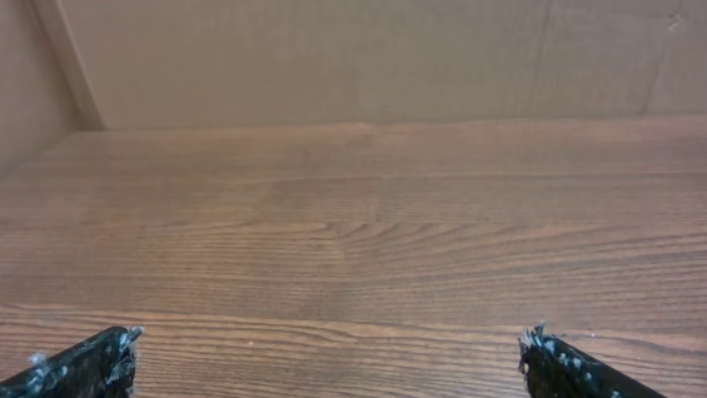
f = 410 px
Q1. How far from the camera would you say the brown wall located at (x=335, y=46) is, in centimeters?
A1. Approx. 55.8cm

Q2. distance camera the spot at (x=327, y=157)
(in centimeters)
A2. Approx. 52.0cm

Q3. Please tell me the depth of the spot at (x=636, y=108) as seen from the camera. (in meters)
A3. Approx. 0.566m

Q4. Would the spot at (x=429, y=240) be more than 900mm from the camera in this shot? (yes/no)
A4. No

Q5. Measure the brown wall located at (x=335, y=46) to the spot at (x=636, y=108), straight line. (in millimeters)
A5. Approx. 416mm

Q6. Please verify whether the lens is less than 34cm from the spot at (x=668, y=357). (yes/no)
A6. Yes

